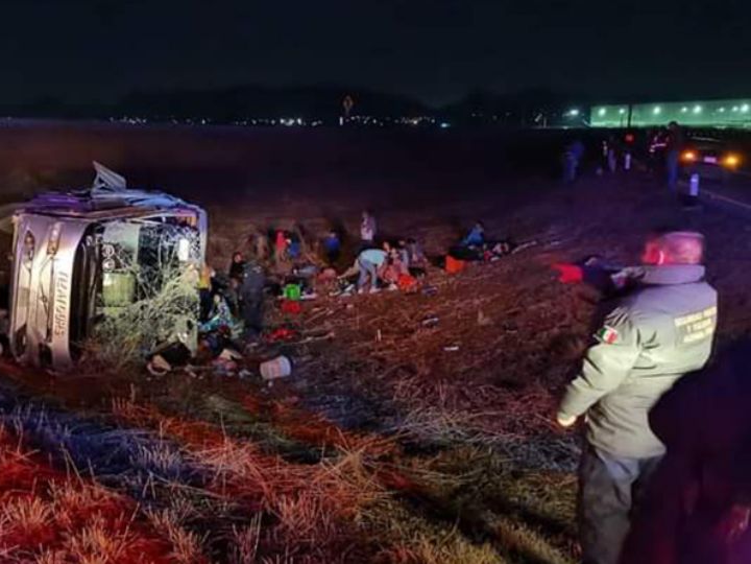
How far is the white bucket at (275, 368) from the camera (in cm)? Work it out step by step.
Endpoints: (259, 368), (292, 368)
True size ≈ 38.5 cm
Size in pixels = 292 - 259 = 33 px
Focal length ≈ 930 px
Depth = focal length * true size / size in pixels = 930 * 38.5 / 33 = 1085.0 cm
